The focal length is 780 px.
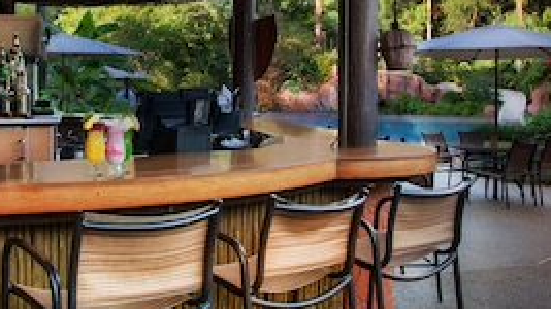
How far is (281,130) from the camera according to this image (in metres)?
6.18

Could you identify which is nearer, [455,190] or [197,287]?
[197,287]

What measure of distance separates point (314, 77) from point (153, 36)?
5.14m

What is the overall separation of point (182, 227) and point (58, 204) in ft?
1.56

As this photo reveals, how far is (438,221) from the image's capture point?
10.7 ft

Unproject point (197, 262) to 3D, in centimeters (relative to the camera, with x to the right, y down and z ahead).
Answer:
(-24, 32, 234)

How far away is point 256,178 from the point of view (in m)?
3.06

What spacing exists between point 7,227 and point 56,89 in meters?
6.59

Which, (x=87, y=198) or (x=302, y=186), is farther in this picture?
(x=302, y=186)

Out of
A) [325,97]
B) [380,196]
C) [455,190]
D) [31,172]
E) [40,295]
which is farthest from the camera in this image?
[325,97]

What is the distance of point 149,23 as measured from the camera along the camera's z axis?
23851 mm

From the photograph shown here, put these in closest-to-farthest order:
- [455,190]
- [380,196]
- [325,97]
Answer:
[455,190]
[380,196]
[325,97]

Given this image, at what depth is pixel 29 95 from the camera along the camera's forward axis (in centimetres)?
476

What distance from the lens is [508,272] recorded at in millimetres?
6021

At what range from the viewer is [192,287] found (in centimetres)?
234

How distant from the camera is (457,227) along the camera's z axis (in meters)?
3.35

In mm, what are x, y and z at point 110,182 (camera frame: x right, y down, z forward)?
(-549, 92, 2568)

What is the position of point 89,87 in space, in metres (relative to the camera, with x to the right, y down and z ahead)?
(-2.18, -0.80, 9.05)

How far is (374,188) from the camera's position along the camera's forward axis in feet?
13.2

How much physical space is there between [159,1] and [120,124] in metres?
6.70

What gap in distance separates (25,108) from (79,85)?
167 inches

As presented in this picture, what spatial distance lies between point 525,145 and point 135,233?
811 cm
